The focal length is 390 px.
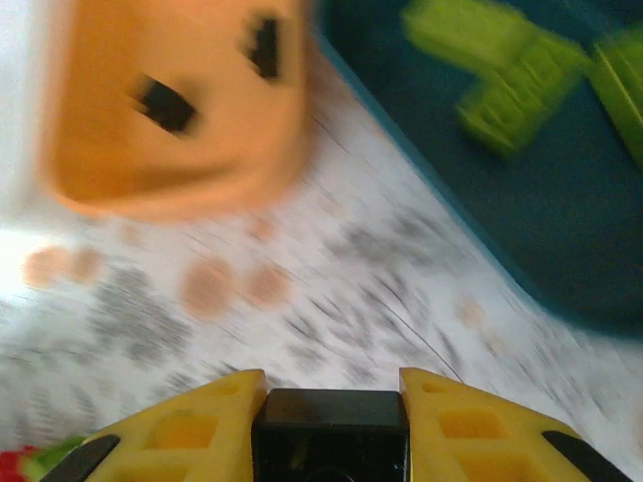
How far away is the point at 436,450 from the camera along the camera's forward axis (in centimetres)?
6.1

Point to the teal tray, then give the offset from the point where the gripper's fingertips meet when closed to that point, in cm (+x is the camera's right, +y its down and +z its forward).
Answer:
(563, 241), offset (12.4, -3.5, 11.1)

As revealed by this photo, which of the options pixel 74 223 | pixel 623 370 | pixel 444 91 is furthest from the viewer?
pixel 74 223

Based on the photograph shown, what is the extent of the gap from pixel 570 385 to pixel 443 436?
16.8 centimetres

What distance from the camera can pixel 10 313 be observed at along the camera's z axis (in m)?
0.294

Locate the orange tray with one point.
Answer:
[151, 191]

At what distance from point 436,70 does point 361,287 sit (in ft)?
0.478

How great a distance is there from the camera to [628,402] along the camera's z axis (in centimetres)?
18.3

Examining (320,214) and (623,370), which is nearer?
(623,370)

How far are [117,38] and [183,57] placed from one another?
49mm

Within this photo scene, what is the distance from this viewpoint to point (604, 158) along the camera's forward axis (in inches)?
8.24

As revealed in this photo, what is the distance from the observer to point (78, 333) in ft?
0.896

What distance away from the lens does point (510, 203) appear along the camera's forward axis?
0.710ft

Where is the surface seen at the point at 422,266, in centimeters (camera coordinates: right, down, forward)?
(5.6, 1.5, 22.3)

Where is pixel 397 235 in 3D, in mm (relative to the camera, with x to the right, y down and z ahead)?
(43, -3, 232)

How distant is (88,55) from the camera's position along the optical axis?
27.0 cm

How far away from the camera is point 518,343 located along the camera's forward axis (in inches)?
7.90

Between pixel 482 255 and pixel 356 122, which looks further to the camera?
pixel 356 122

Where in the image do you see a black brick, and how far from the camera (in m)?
(329, 432), 0.075 m

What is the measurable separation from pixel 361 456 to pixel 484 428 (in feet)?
0.078
